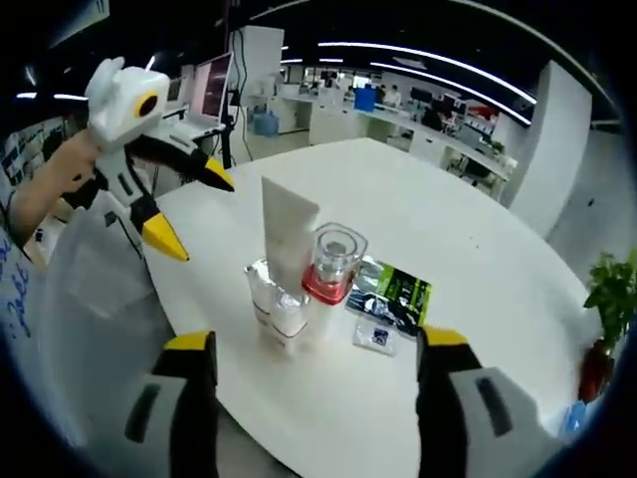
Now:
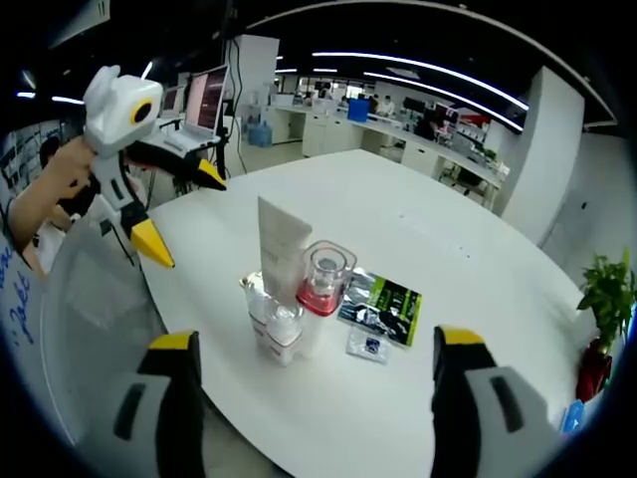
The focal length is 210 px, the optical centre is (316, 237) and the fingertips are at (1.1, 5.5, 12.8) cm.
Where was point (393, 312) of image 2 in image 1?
[402, 302]
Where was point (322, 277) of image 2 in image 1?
[331, 262]
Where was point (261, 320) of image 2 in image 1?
[265, 309]
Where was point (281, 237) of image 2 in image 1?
[286, 219]
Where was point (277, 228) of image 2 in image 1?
[282, 210]
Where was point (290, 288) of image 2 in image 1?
[295, 274]
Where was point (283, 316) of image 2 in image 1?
[288, 304]
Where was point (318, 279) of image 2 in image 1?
[326, 264]
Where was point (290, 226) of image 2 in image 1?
[296, 207]
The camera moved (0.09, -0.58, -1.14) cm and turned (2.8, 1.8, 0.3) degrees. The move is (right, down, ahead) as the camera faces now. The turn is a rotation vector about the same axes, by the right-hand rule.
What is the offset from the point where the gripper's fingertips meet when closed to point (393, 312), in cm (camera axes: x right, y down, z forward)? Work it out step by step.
In image 1: (402, 302)
Lens distortion: small
Without the rotation = (402, 302) rotated by (-2.8, -1.8, -0.3) degrees = (396, 312)
Shift in x = 396 - 393 = 3 px, too small to triangulate
Estimated depth: about 30.8 cm
Right of the camera: about 12.4 cm
Down from the camera: about 12.1 cm
Offset = (right, down, depth) - fingertips = (12.4, 12.1, 30.8) - (1.1, 5.5, 12.8) = (11.3, 6.6, 18.0) cm
Between the fingers? no
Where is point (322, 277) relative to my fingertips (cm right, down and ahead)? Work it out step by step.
In image 1: (331, 262)
Lens distortion: small
Without the rotation = (331, 262) rotated by (-2.8, -1.8, -0.3) degrees = (325, 272)
Shift in y = 272 - 277 = -5 px, too small to triangulate
Estimated depth: about 15.8 cm
Right of the camera = (x - centre x) * depth / focal length = (322 - 316) * 15.8 / 210 = 0.5 cm
Down from the camera = (y - centre y) * depth / focal length = (277 - 237) * 15.8 / 210 = 3.0 cm
Offset = (right, down, depth) - fingertips = (0.5, 3.0, 15.8) - (1.1, 5.5, 12.8) = (-0.6, -2.5, 3.0) cm
Between the fingers? no
